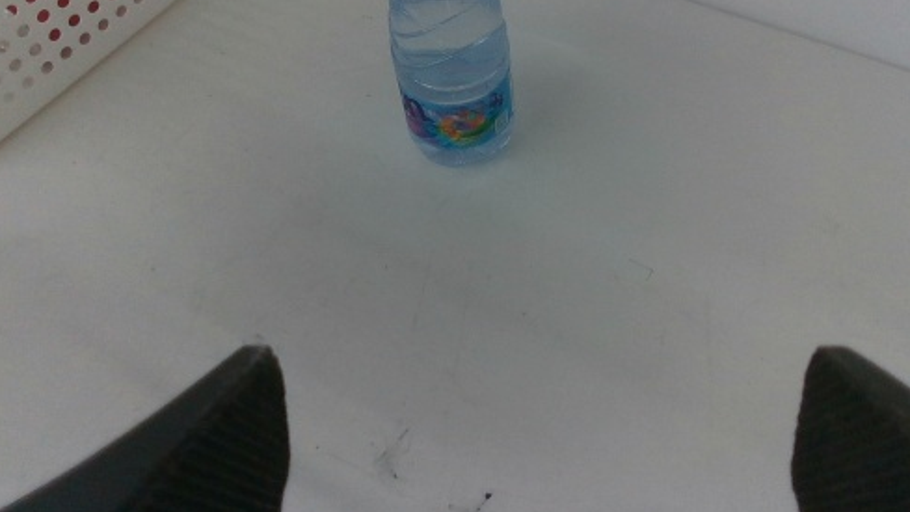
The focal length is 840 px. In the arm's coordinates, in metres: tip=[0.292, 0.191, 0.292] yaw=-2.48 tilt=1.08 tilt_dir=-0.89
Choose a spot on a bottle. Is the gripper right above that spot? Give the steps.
Bottle: pixel (451, 58)
Spot straight below the gripper: below the image
Error right in the image ≈ -0.035 m
Error up in the image ≈ 0.286 m
Image right, in the arm's axes = (cos(yaw), sin(yaw)) = (cos(-2.48), sin(-2.48)) = (-0.789, -0.614)
Image up, in the arm's axes = (-sin(yaw), cos(yaw)) = (0.614, -0.789)
Move = error right × image right + error up × image up = -0.035 × (-0.789, -0.614) + 0.286 × (0.614, -0.789) = (0.203, -0.204) m
Target = tip + move = (0.292, 0.191) + (0.203, -0.204) = (0.495, -0.013) m
Length of the move = √(0.203² + (-0.204)²) = 0.288 m
Lined up (within 0.02 m)? 0.288 ≥ 0.02, so no
